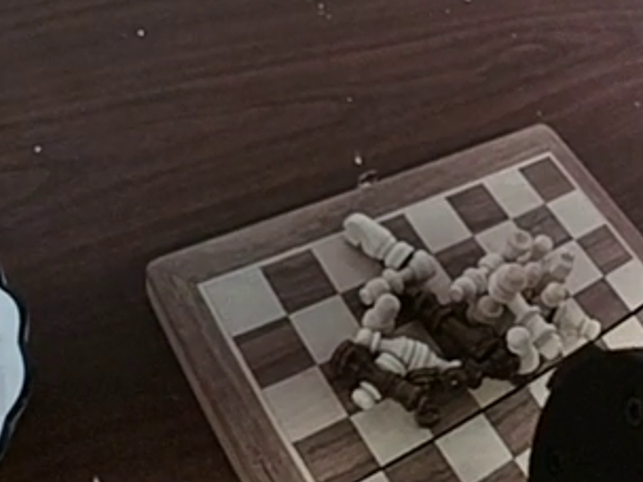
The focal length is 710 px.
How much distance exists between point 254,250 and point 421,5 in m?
0.298

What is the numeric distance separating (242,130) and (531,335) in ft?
0.719

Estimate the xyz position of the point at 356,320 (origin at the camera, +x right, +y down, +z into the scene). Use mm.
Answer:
(17, 40, 360)

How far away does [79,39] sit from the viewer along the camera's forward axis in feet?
1.518

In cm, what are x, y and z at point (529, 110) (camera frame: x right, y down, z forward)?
(15.7, -9.7, 51.5)

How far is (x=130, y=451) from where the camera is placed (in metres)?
0.325

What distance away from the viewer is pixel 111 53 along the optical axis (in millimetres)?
460

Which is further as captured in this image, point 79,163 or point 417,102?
point 417,102

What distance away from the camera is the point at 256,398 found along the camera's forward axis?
32.7 centimetres

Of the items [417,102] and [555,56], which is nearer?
[417,102]

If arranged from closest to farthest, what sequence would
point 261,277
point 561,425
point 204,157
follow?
point 561,425 < point 261,277 < point 204,157

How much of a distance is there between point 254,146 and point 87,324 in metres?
0.156

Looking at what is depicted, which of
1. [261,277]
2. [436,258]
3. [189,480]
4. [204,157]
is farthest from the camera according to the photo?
[204,157]

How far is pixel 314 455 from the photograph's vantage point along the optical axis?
31.5cm

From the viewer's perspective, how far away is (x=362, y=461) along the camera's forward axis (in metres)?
0.318

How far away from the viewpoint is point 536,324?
350 millimetres

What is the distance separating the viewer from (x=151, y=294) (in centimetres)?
35.5

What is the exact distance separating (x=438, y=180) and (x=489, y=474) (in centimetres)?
17.9

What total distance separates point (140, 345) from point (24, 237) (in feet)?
0.300

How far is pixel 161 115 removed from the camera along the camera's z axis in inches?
17.36

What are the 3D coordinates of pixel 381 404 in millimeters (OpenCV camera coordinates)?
(28, 79, 336)

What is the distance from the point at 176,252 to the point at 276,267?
60mm

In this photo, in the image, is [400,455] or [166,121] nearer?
[400,455]
